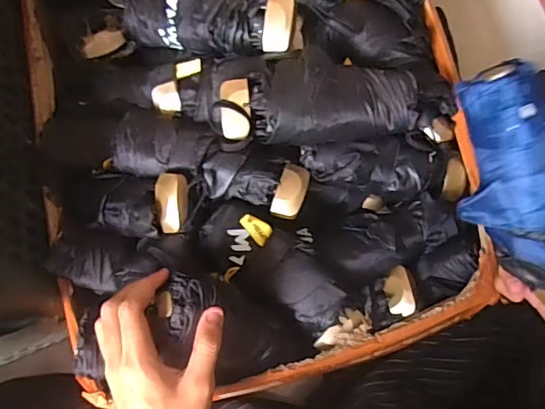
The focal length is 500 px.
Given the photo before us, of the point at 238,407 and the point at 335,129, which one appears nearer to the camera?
the point at 335,129

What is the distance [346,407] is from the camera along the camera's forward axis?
19.40 inches

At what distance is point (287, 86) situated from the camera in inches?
17.28

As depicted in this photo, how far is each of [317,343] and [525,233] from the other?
0.216m

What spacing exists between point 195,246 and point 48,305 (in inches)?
5.94

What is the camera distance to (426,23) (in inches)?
20.80

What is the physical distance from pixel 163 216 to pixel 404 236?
223 mm

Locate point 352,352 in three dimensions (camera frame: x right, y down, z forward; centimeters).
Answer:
(7.1, 13.1, 42.5)

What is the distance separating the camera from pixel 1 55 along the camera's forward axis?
50.1 cm

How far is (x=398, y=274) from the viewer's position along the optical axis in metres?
0.460

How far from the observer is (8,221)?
445 millimetres

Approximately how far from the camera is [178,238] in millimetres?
456

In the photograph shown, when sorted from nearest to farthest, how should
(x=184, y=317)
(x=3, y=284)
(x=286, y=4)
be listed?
(x=184, y=317) → (x=3, y=284) → (x=286, y=4)

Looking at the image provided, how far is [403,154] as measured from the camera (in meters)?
0.479

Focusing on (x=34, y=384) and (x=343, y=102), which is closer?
(x=343, y=102)

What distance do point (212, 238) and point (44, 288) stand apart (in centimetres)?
16.6

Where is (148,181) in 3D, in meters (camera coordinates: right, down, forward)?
(-0.109, -0.018, 0.457)

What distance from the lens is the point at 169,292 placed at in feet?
1.227

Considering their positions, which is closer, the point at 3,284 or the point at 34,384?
the point at 3,284

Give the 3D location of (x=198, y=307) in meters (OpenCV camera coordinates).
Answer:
(-0.053, 0.077, 0.364)

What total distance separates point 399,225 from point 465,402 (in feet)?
0.642

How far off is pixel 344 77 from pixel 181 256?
8.33 inches

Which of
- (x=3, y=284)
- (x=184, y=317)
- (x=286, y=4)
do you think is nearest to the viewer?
(x=184, y=317)
